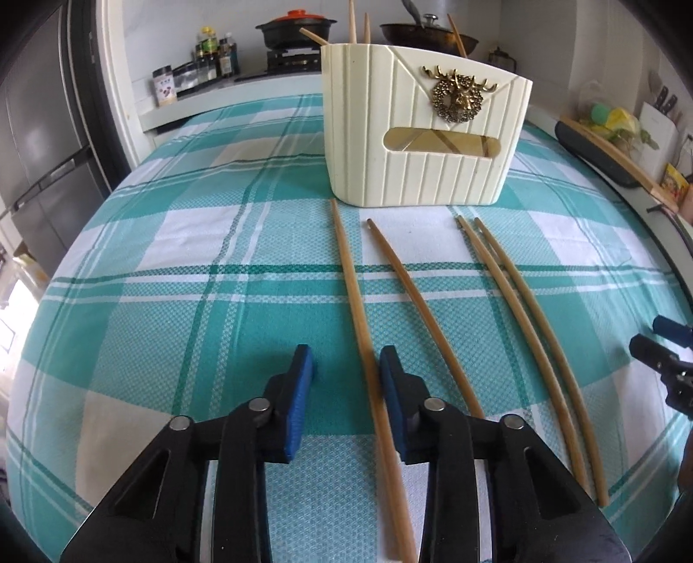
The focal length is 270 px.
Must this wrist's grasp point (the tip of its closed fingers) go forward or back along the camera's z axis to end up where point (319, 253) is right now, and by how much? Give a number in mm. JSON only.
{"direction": "forward", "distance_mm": 40}

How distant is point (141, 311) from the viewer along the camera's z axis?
0.140 metres

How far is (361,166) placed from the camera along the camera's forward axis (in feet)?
0.567

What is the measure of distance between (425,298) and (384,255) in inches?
1.57

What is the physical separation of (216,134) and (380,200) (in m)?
0.342

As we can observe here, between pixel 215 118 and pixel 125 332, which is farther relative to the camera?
pixel 215 118

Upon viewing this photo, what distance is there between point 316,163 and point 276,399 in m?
0.237

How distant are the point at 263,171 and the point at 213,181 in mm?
55

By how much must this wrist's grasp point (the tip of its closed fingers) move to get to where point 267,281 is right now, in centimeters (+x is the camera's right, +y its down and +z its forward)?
(-4.6, -3.8, 2.5)

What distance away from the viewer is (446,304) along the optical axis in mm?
145

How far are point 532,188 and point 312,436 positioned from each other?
13.02 inches

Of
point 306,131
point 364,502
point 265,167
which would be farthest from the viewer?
point 306,131

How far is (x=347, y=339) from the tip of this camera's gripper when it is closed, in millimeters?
9

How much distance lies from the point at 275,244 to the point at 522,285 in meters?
0.169

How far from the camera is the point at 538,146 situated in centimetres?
36.6

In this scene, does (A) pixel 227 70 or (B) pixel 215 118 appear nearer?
(B) pixel 215 118

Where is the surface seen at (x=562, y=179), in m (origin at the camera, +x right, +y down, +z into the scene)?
(0.329, -0.162, 0.278)

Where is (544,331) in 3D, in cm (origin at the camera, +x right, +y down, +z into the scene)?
(12.2, 2.7, 12.8)

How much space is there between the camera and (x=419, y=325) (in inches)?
5.38

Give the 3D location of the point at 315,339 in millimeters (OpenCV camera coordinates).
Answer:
(-15, 26, 133)

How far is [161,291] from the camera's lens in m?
0.152

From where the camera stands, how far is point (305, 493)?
0.085 meters

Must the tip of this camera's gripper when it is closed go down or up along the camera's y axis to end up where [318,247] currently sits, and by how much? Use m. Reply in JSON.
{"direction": "up", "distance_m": 0.060}

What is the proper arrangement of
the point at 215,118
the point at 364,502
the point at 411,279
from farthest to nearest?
the point at 215,118, the point at 411,279, the point at 364,502

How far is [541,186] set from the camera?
9.87 inches

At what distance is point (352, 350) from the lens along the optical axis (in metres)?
0.129
